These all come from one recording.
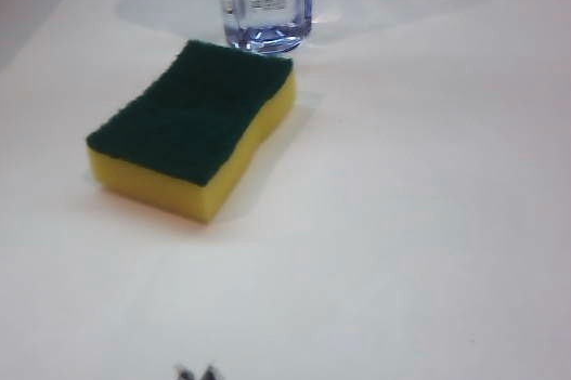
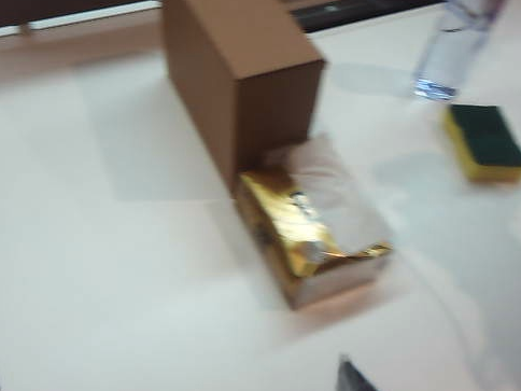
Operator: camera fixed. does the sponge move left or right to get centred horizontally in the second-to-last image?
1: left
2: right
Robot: 2
